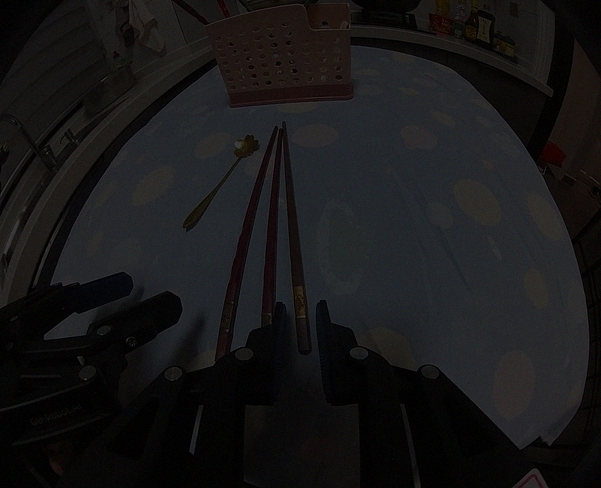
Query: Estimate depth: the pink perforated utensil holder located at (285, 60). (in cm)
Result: Its depth is about 22.1 cm.
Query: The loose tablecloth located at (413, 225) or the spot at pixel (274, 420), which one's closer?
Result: The spot at pixel (274, 420), I think.
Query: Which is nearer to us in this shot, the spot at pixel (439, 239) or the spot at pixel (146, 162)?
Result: the spot at pixel (439, 239)
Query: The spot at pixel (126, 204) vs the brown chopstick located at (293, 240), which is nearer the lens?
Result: The brown chopstick located at (293, 240) is the nearer one.
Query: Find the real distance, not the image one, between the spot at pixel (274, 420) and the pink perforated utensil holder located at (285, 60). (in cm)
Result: They're about 35.7 cm apart.
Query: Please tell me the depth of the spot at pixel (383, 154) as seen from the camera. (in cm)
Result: I'd estimate 19.5 cm.
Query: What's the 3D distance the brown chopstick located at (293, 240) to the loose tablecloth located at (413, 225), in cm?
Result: Straight line: 8.8 cm.
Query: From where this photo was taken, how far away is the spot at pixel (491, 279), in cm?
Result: Its depth is about 12.5 cm.
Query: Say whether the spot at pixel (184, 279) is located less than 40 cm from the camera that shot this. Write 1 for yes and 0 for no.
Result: 1
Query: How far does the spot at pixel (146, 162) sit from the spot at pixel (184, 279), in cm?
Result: Just about 21.8 cm.
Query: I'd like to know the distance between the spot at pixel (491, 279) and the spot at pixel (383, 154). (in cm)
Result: About 14.5 cm apart.
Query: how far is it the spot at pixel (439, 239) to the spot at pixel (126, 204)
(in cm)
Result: Roughly 32.4 cm in a straight line.
